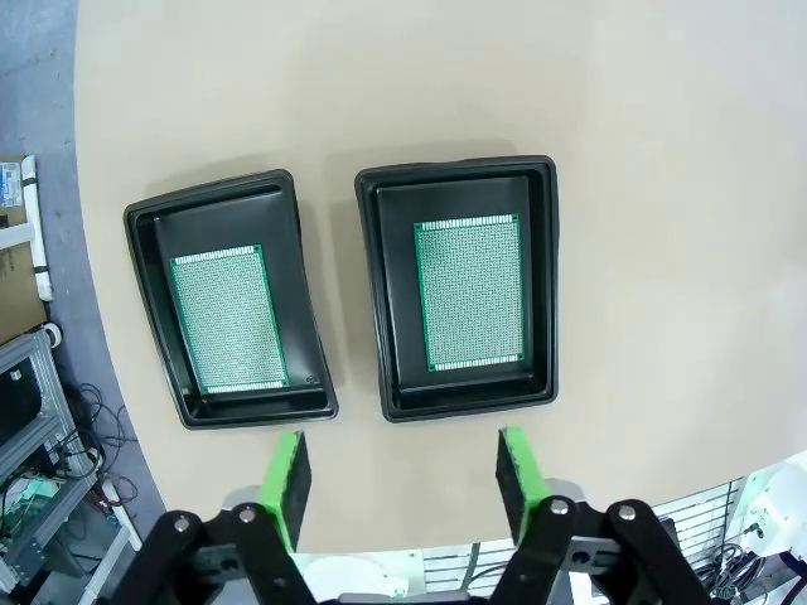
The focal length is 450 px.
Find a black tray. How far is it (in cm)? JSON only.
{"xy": [399, 195], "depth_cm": 32.3}
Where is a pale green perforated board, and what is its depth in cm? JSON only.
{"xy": [220, 284], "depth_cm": 33.6}
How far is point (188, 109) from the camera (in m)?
0.30
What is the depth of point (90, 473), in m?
1.27
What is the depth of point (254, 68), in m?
0.29
